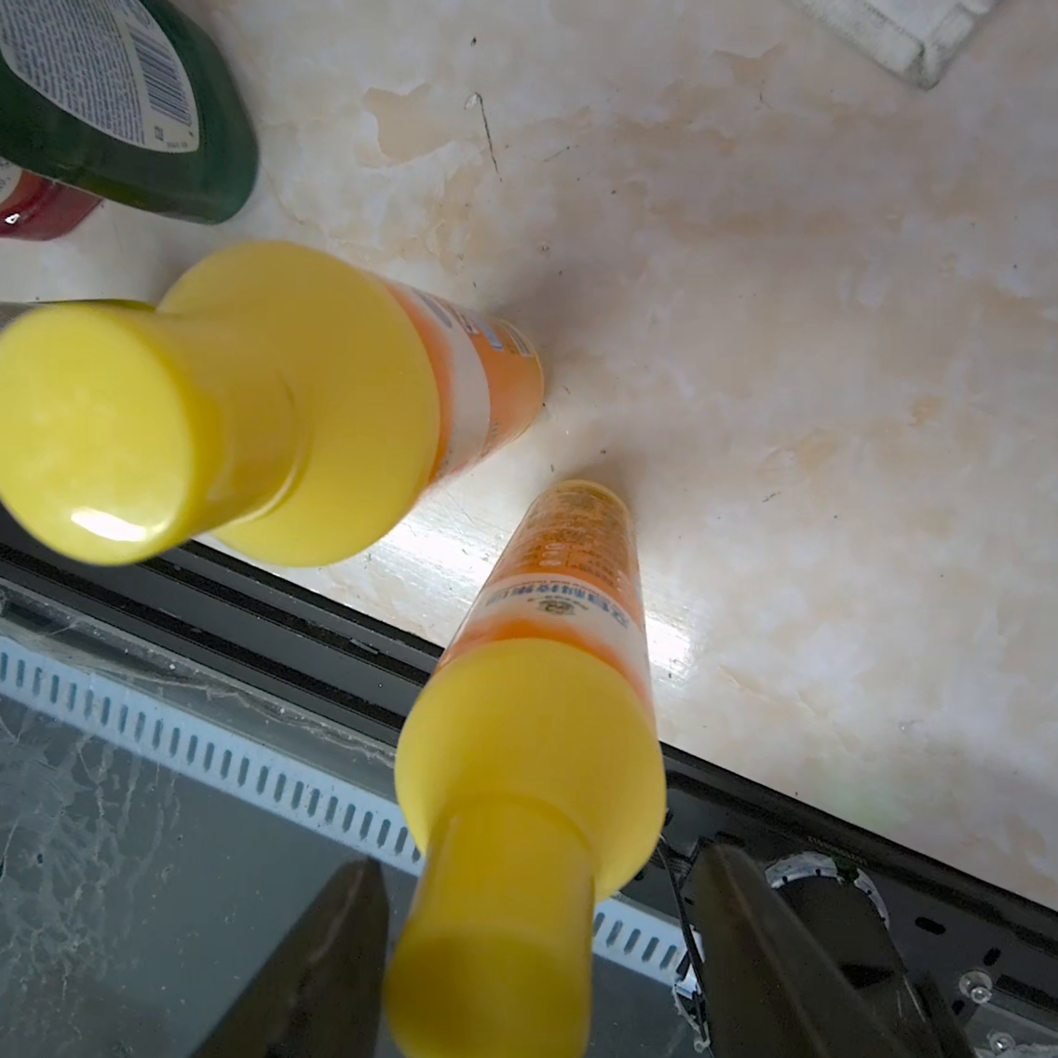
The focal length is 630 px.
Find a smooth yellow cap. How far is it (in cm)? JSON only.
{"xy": [487, 975], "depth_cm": 8.0}
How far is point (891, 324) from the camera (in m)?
0.28
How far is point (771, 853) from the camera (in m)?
0.34
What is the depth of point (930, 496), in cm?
29.2
